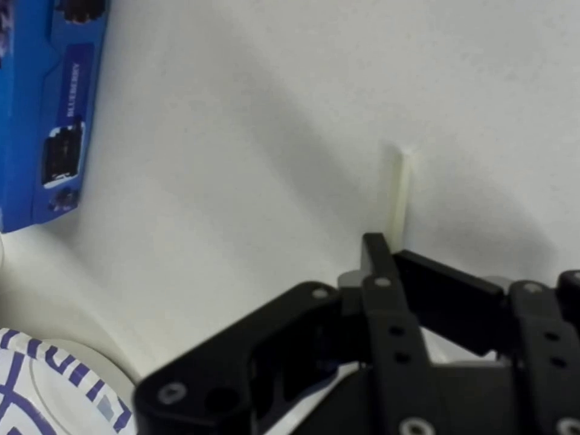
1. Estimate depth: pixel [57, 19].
Approx. 6.3in
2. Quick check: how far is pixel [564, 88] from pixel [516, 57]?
Approx. 0.7in
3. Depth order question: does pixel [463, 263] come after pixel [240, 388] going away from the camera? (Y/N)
Y
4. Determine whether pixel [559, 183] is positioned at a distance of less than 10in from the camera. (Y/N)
Y
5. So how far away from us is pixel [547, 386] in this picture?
Approx. 3.0in
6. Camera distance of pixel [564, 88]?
Approx. 5.1in
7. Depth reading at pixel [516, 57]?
Approx. 5.2in
